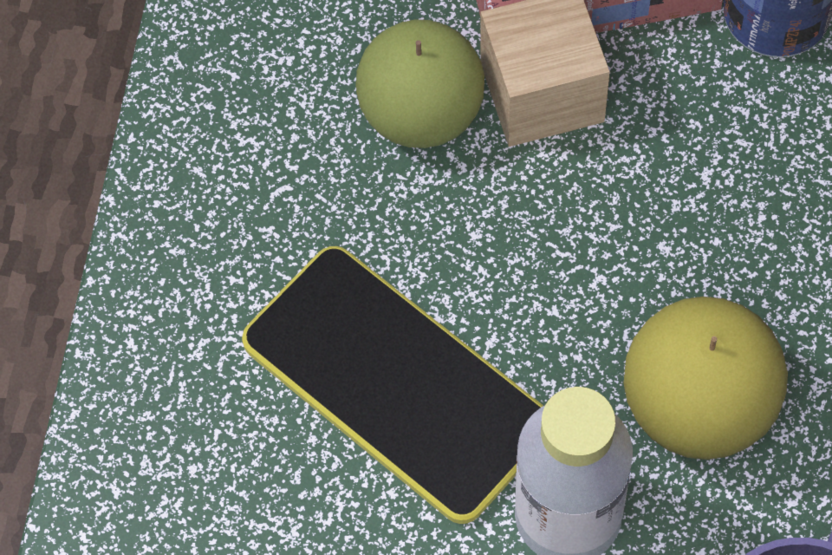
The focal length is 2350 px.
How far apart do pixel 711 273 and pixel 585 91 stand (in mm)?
104

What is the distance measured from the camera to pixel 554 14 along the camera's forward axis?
111.7cm

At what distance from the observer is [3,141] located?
200.4 centimetres

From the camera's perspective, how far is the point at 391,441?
1070 mm

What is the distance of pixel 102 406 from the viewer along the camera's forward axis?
3.575 feet

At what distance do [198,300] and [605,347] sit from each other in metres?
0.19

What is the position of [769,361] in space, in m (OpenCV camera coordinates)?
(0.154, 0.037, 1.029)

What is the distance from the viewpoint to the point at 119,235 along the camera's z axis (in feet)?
3.70

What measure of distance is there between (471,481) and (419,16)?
0.25 meters

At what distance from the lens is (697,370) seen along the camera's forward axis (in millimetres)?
1020

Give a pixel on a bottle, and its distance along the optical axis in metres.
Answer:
(572, 475), 0.971 metres

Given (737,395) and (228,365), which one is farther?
(228,365)

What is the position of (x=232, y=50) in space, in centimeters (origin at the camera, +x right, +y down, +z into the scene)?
(-9.1, -11.2, 116.9)

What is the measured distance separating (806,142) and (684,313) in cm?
15.0

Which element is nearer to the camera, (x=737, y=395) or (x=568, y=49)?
(x=737, y=395)

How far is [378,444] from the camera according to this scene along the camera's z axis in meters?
1.07

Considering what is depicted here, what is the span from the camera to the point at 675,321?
3.392ft
